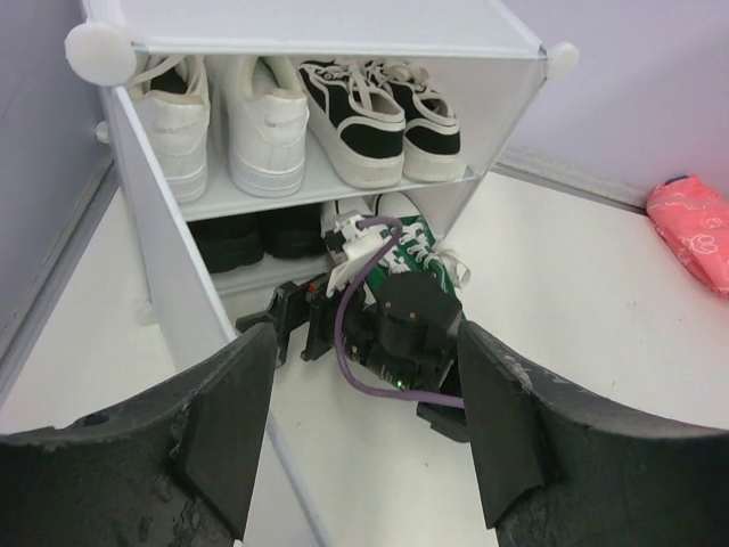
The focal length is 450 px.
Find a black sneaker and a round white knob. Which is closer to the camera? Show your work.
Black sneaker: at (355, 120), depth ≈ 46.7 cm
Round white knob: at (99, 54), depth ≈ 26.3 cm
Depths: 26.3 < 46.7
Closer to the camera: round white knob
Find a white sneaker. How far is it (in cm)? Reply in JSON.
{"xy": [264, 101], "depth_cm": 38.2}
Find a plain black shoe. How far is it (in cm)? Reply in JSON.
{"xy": [229, 239], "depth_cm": 51.0}
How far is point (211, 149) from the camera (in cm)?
46.5
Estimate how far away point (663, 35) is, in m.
0.666
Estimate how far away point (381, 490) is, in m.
0.480
